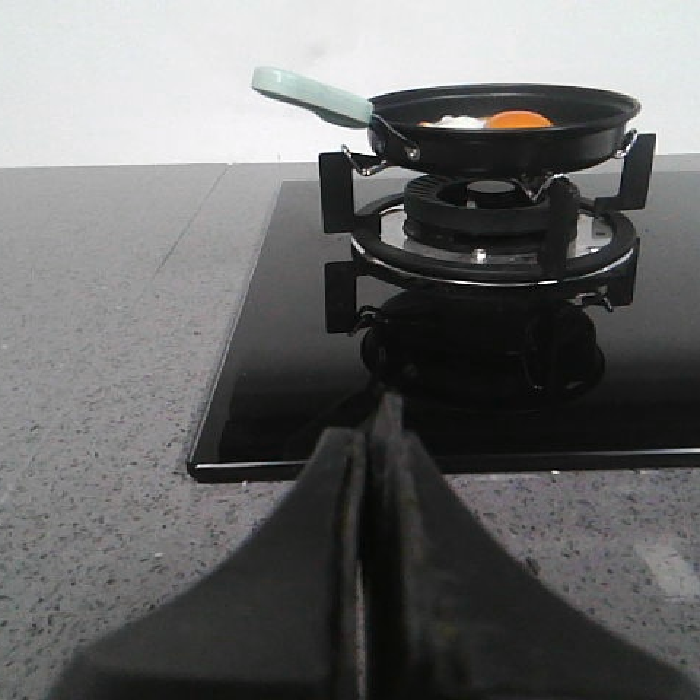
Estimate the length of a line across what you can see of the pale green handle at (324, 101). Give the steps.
True size ≈ 6.3 cm
Opposite edges: (252, 76), (369, 117)
Apparent size = √((369 - 252)² + (117 - 76)²) = 124 px
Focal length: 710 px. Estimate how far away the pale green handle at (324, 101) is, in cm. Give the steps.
Depth = focal length × true size / apparent size = 710 × 6.3 / 124 = 36.1 cm
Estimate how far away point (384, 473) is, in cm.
10.5
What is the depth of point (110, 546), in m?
0.219
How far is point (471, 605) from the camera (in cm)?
6.8
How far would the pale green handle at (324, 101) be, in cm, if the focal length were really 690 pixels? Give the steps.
Depth = focal length × true size / apparent size = 690 × 6.3 / 124 = 35.1 cm
